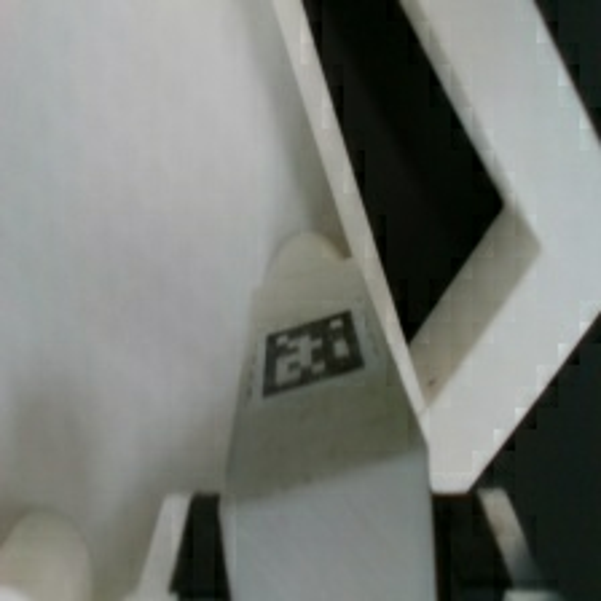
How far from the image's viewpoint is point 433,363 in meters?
0.14

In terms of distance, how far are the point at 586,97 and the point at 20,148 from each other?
18.6cm

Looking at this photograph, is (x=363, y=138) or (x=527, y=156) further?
(x=363, y=138)

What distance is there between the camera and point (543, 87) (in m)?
0.11

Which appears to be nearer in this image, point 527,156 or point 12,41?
point 527,156

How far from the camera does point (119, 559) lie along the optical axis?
15.2 cm

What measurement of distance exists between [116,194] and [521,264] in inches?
5.12

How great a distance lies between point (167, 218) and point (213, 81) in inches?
1.23

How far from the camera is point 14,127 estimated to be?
14.2cm

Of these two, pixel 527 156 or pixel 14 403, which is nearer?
pixel 527 156

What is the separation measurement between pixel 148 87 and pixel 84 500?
8.4cm

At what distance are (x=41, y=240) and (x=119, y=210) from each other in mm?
25

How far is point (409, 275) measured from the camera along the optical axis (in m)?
0.14

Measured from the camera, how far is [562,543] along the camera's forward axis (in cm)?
16.4

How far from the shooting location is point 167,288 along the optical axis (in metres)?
0.15

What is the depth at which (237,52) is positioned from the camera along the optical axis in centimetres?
13.6

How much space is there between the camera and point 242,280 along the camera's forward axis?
0.14m

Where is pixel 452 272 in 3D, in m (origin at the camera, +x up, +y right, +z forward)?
(0.004, 0.050, 0.144)

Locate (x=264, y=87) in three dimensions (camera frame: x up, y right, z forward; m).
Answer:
(0.038, -0.013, 0.137)

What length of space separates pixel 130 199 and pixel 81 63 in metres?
0.03

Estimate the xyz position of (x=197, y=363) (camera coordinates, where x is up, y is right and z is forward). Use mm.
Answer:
(-14, -39, 155)
